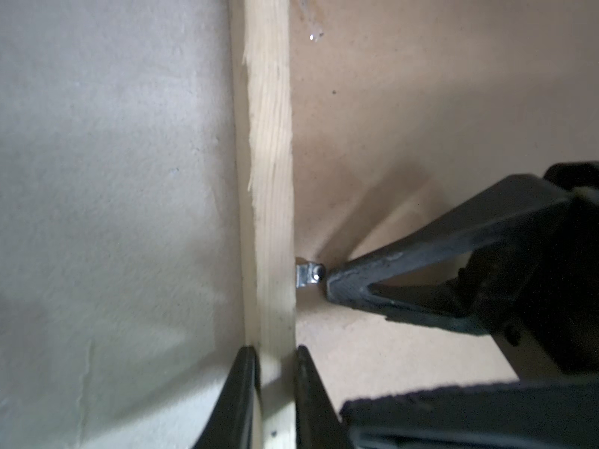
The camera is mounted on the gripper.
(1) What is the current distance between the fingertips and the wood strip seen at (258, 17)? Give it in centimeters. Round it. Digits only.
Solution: 11
